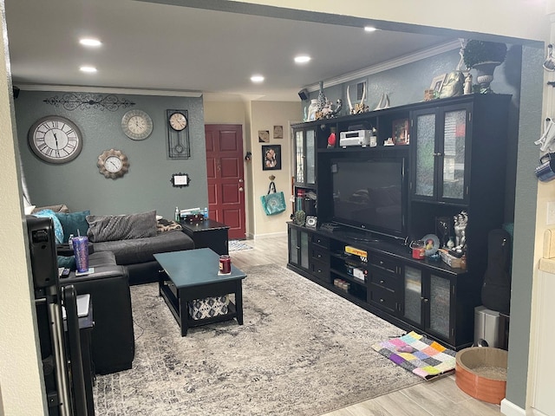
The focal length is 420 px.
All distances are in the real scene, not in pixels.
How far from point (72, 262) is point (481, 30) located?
122 inches

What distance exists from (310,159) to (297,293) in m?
1.64

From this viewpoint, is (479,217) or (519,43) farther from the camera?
(479,217)

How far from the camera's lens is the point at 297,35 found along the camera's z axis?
325 centimetres

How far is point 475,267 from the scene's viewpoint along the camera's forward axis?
3.09 meters

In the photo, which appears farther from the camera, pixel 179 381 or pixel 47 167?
pixel 47 167

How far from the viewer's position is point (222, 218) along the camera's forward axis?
7.67 meters

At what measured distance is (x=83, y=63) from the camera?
4156 mm

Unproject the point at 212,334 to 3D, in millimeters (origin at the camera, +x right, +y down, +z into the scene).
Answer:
(-558, 1076, 3578)

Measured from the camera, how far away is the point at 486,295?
9.72ft

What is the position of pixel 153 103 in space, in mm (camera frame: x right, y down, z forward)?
(-1769, -1485, 5965)

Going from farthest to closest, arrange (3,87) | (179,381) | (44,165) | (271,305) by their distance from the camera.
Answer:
1. (44,165)
2. (271,305)
3. (179,381)
4. (3,87)

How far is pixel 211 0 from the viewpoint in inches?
55.1

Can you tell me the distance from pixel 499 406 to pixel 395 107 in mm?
2413

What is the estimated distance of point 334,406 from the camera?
2512 millimetres

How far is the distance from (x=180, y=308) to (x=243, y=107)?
15.9 feet

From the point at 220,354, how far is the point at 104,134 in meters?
3.82

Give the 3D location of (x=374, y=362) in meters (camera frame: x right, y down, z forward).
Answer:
(0.70, 1.12, 3.03)

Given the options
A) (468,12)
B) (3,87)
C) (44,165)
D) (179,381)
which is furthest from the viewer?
(44,165)

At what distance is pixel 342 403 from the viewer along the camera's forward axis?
254 centimetres

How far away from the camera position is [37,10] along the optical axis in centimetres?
265

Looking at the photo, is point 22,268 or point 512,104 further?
point 512,104

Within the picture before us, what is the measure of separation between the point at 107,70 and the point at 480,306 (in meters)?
4.24
